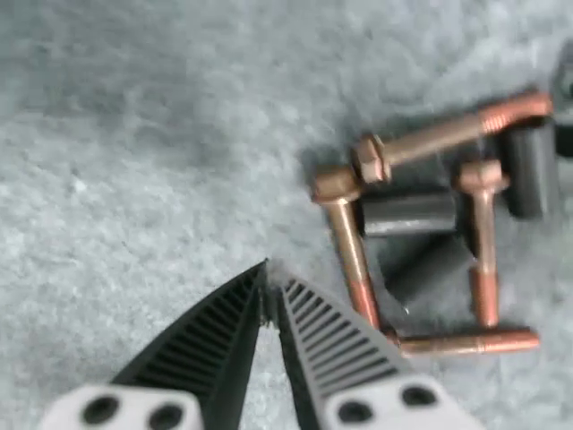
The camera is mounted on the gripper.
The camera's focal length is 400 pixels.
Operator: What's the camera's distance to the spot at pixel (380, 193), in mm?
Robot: 157 millimeters
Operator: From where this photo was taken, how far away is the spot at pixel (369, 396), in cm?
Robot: 7.3 centimeters
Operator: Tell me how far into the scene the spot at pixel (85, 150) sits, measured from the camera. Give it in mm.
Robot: 157 millimeters
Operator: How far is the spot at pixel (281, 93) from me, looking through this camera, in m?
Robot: 0.151 meters
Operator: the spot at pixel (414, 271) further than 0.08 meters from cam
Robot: yep
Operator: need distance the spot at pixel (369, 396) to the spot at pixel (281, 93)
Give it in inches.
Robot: 4.4 inches
